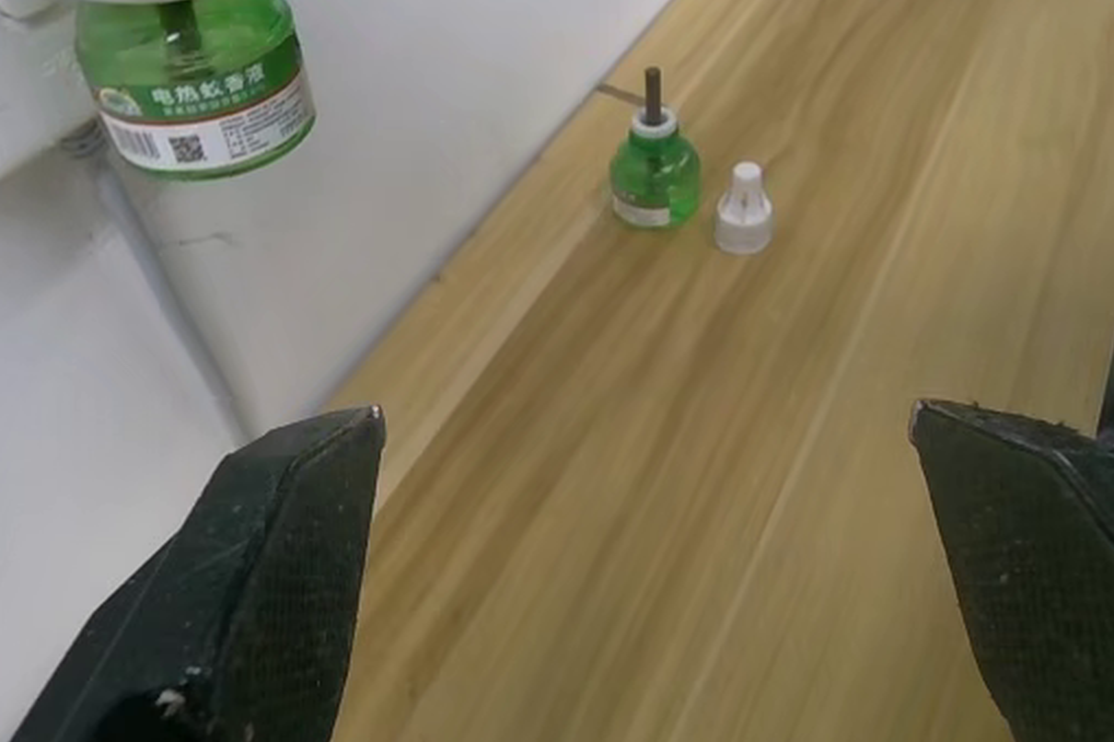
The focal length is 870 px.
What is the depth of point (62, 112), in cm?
20.7
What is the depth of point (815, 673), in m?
0.28
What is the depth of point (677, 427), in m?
0.35
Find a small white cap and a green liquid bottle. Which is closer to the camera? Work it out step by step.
Small white cap: at (745, 209), depth ≈ 40.7 cm
Green liquid bottle: at (195, 75), depth ≈ 17.2 cm
Comparison: 17.2 < 40.7
Closer: green liquid bottle
